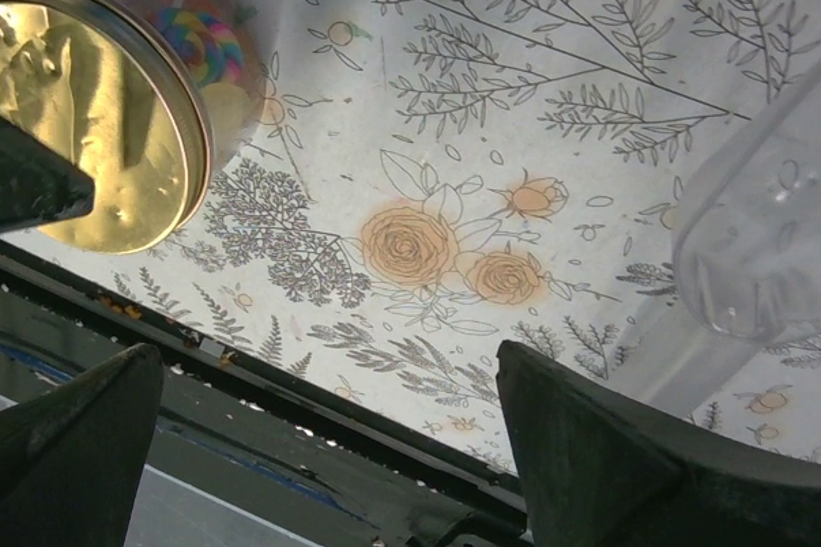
Measured only along the gripper's pointing direction, how far away from the fingertips is the translucent plastic scoop located at (789, 233)? Reply in plain English.
Around 57 mm to go.
How long is a straight line from the fingertips to the lid located at (46, 56)? Reply in plain English.
approx 112 mm
How far do I need to slide sideways to line up with the translucent plastic scoop located at (789, 233)? Reply in plain English.
About 155 mm to the right, I think.
